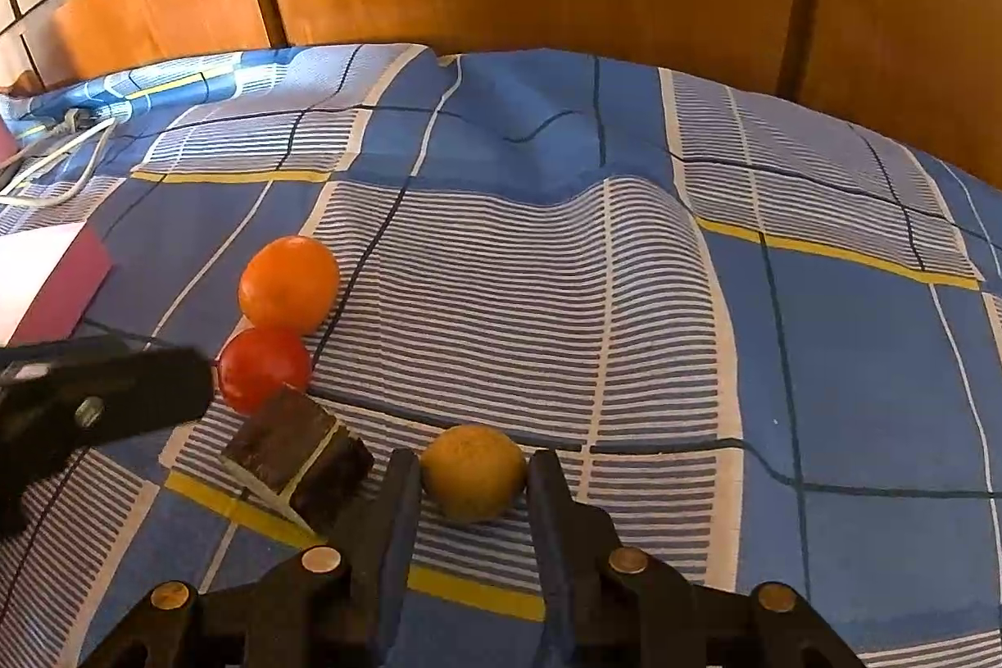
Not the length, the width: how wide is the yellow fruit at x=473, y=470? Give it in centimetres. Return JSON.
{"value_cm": 2.5}
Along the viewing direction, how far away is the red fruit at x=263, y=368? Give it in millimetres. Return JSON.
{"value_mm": 144}
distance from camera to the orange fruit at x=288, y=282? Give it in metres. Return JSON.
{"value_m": 0.159}
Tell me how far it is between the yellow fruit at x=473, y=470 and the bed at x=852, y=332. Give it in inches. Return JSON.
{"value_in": 6.0}
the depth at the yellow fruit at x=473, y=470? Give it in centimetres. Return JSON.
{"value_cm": 11.8}
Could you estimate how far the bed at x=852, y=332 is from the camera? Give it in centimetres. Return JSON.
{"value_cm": 15.2}
